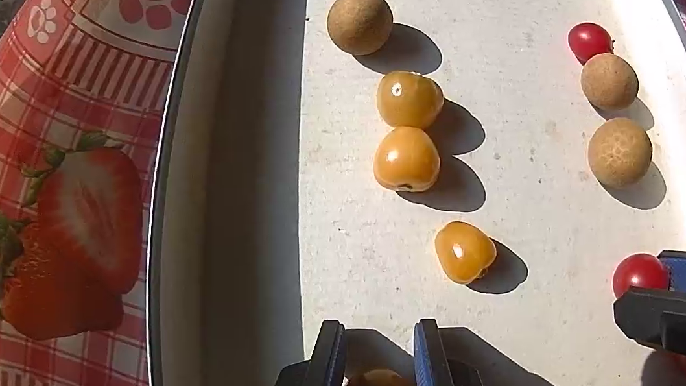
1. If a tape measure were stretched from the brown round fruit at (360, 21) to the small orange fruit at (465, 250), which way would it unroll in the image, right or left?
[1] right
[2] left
1
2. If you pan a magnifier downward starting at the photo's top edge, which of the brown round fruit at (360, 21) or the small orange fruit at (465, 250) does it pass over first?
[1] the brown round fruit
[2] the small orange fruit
1
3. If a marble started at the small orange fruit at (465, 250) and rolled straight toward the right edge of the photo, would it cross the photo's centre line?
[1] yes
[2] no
2
